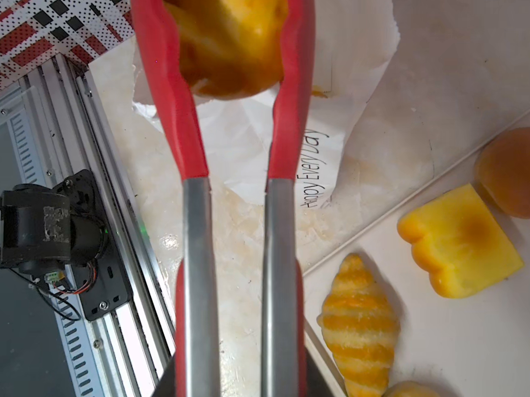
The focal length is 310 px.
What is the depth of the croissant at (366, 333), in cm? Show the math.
Physical size ≈ 7.6 cm
Opposite edges: (329, 349), (398, 320)
Size in pixels = sqrt((398 - 329)^2 + (349 - 320)^2) = 75 px
Depth = focal length * physical size / size in pixels = 310 * 7.6 / 75 = 31.4 cm
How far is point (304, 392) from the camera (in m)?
0.067
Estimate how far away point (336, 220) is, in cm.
38.7
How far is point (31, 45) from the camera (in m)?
0.501
